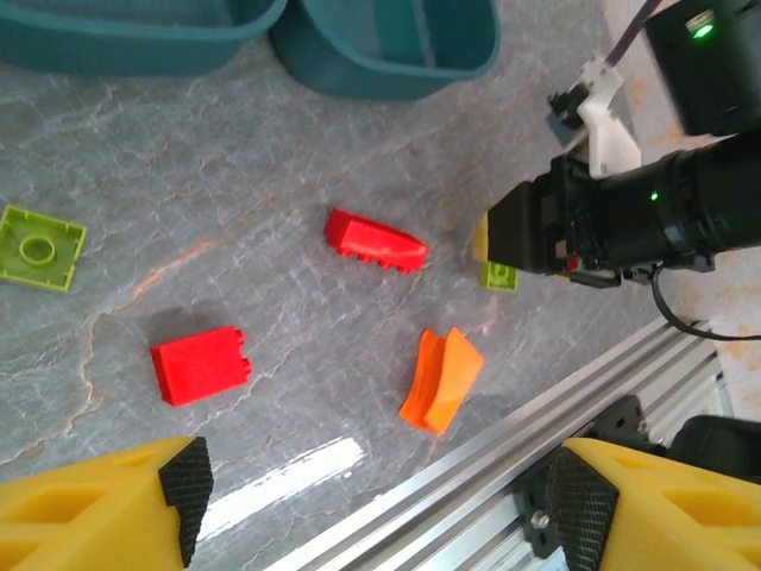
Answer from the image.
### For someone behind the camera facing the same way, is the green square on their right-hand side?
no

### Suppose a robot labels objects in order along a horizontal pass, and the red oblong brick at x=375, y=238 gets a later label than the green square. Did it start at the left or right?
left

